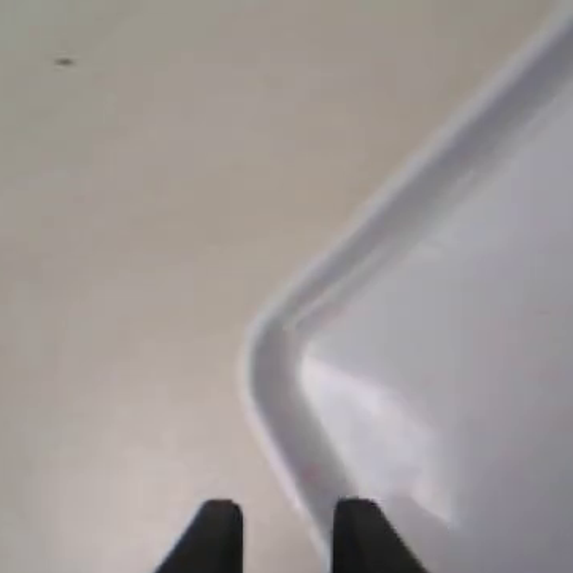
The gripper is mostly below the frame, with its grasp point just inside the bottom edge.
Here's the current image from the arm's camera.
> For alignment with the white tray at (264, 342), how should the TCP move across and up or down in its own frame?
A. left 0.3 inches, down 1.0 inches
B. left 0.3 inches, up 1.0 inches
A. left 0.3 inches, down 1.0 inches
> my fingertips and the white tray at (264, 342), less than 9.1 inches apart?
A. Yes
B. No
A. Yes
